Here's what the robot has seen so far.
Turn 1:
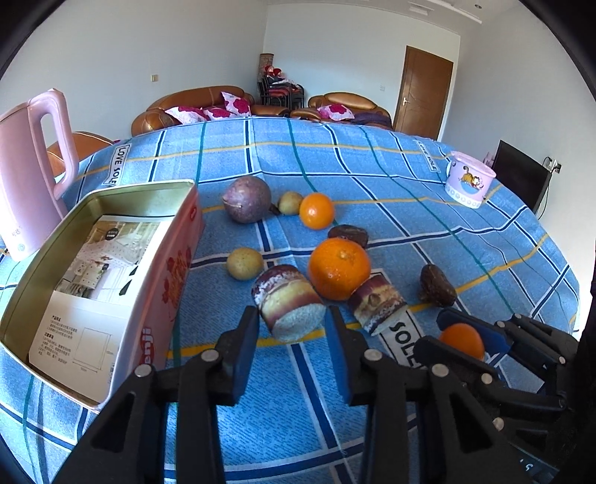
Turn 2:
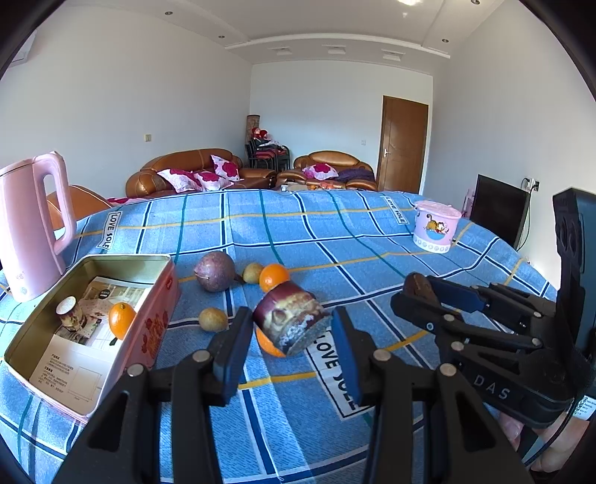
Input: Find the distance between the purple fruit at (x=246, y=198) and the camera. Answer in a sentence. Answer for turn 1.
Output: The photo places the purple fruit at (x=246, y=198) at a depth of 0.199 m.
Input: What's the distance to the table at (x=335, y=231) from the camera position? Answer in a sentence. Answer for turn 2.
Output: Measured from the camera, the table at (x=335, y=231) is 0.427 m away.
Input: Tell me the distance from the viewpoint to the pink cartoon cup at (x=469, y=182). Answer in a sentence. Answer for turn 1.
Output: From where the picture was taken, the pink cartoon cup at (x=469, y=182) is about 0.302 m away.
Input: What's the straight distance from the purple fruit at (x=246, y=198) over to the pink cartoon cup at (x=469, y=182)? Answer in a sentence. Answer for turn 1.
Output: The purple fruit at (x=246, y=198) and the pink cartoon cup at (x=469, y=182) are 0.386 m apart.
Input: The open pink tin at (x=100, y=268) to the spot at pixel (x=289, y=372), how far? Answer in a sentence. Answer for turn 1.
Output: From the open pink tin at (x=100, y=268) to the spot at pixel (x=289, y=372) it is 0.193 m.
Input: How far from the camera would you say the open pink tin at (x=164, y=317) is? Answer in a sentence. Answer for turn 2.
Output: From where the picture was taken, the open pink tin at (x=164, y=317) is about 0.194 m away.
